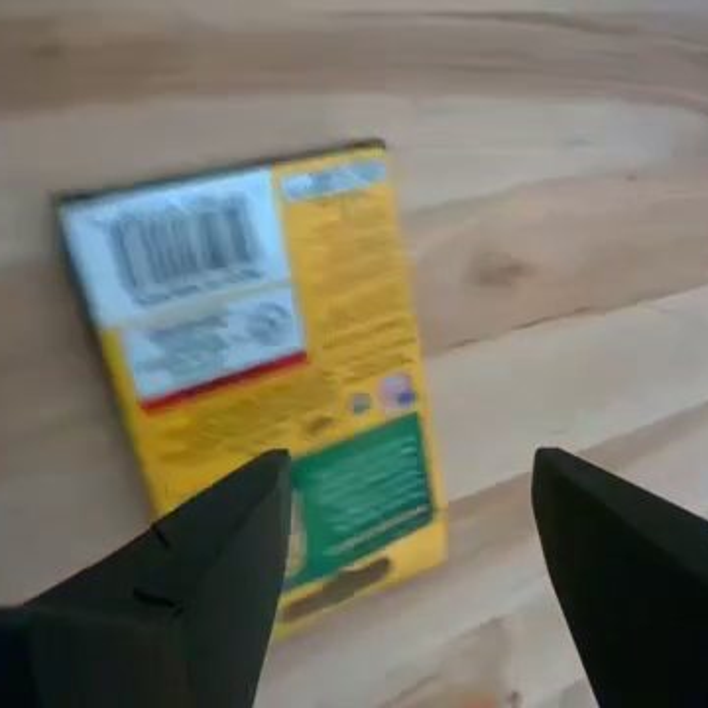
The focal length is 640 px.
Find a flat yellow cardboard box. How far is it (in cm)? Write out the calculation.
Pixel: (250, 354)
Endpoints: (125, 423), (421, 369)
Apparent size = √((421 - 125)² + (423 - 369)²) = 301 px
Real size ≈ 7.1 cm
Depth = focal length × real size / apparent size = 640 × 7.1 / 301 = 15.1 cm
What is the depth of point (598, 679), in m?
0.085
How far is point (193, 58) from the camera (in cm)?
13.3
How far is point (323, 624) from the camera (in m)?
0.177
